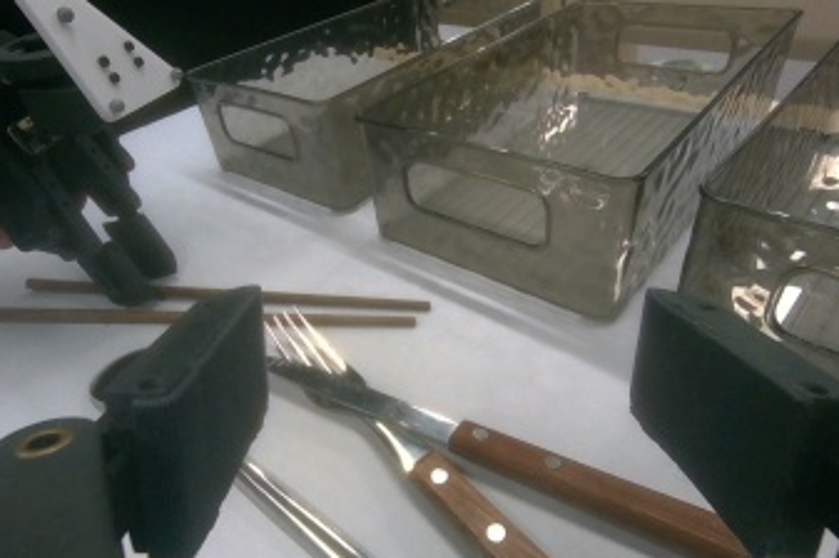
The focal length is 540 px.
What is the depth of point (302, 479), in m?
0.209
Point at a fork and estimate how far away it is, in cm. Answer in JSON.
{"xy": [434, 474], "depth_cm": 18.9}
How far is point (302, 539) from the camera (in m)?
0.190
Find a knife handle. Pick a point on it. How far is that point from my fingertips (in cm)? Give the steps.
Where the fingertips would meet: at (442, 313), depth ~ 11.2 cm
Knife handle: at (670, 521), depth ~ 16.7 cm
Forward = object depth - fingertip depth = 16.7 - 11.2 = 5.5 cm
Right of the fingertips ~ 7.5 cm
Down from the fingertips ~ 6.8 cm
Straight-line distance = sqrt(forward**2 + right**2 + down**2) = sqrt(5.5**2 + 7.5**2 + 6.8**2) = 11.5 cm
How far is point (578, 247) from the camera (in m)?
0.234
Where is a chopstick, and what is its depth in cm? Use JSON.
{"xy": [170, 292], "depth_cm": 31.4}
